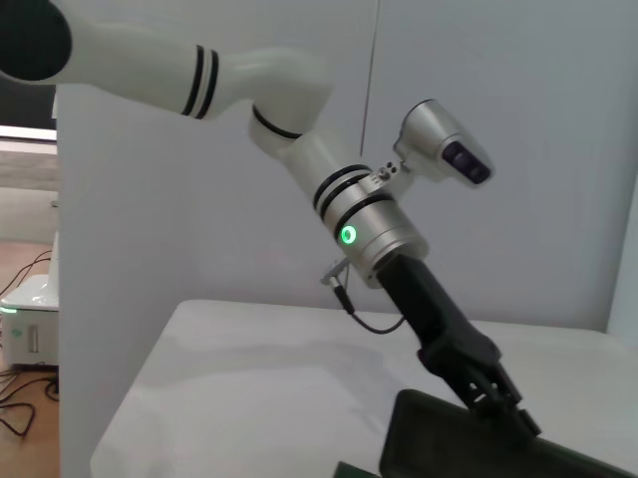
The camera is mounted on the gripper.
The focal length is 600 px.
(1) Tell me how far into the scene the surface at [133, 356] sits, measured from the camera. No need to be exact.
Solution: approx. 33 inches
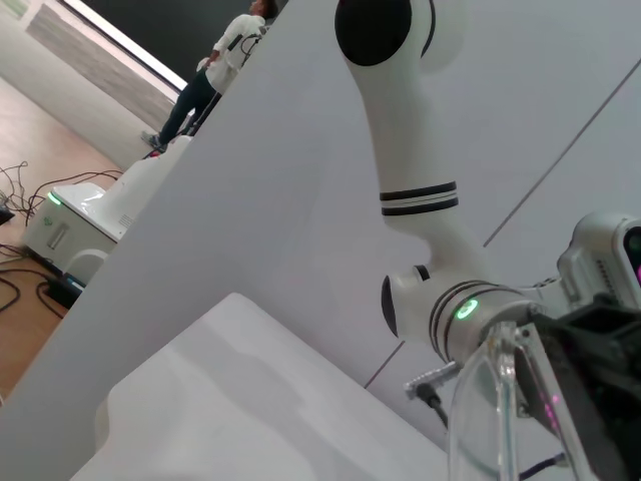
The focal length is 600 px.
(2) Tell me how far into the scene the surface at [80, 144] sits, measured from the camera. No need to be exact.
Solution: approx. 124 inches
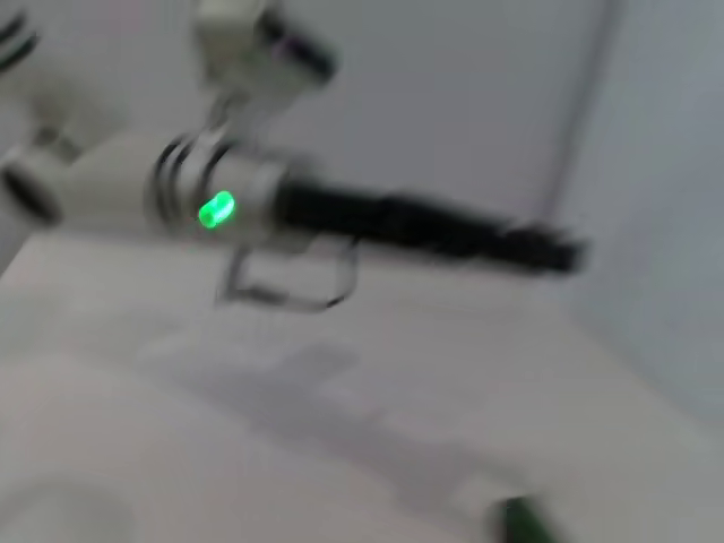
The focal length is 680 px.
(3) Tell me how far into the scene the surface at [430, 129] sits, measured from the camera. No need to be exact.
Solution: approx. 31 inches
